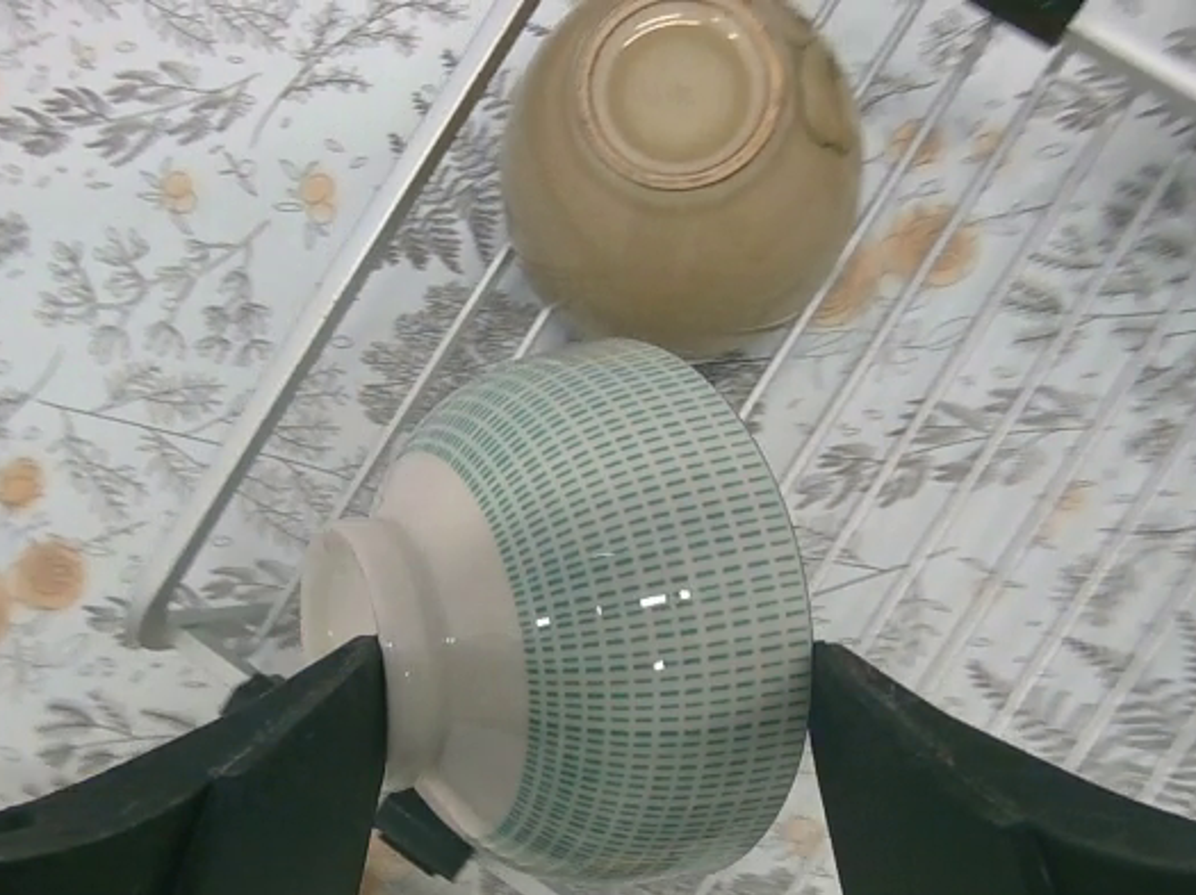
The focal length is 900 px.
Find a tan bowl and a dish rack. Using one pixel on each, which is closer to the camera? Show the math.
Tan bowl: at (682, 142), depth ≈ 22.6 cm
Dish rack: at (1067, 488), depth ≈ 31.2 cm
Comparison: 22.6 < 31.2
Answer: tan bowl
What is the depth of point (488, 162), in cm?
33.5
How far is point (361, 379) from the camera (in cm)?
33.9
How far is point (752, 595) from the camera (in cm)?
14.4
